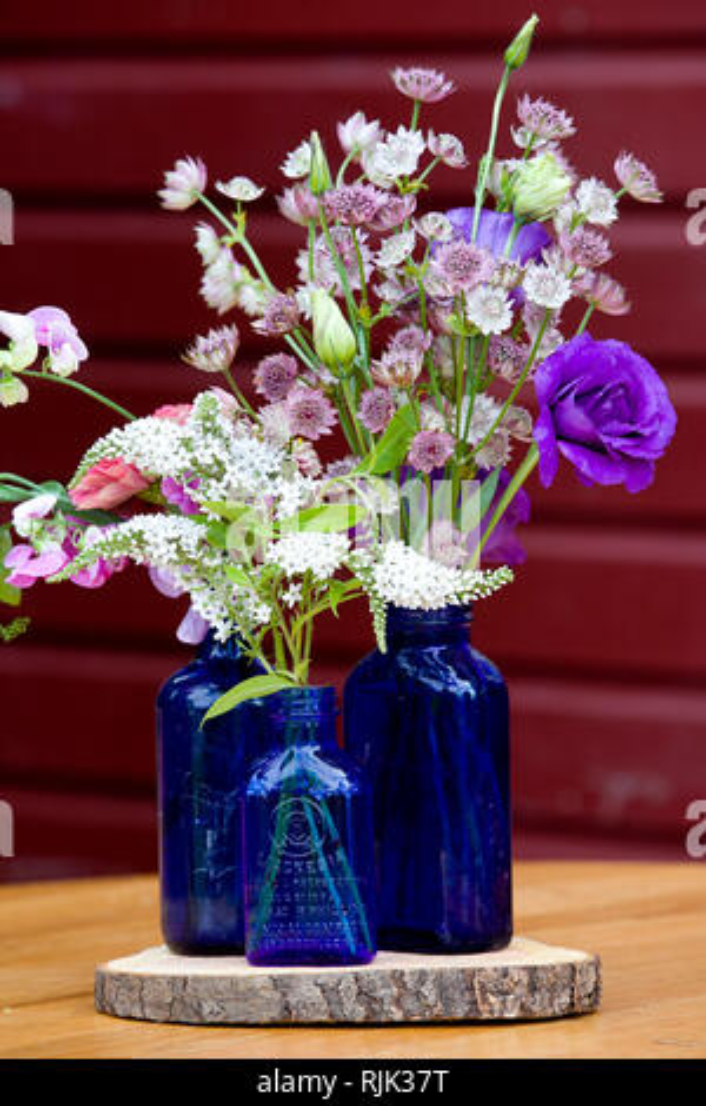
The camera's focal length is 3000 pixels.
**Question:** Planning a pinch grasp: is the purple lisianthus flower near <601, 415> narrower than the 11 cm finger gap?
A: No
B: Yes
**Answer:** B

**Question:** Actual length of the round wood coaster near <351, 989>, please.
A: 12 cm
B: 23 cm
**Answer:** B

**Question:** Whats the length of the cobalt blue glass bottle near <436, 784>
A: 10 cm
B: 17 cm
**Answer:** B

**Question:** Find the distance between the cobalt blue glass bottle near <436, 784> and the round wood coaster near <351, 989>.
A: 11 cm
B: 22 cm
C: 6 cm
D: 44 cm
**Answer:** A

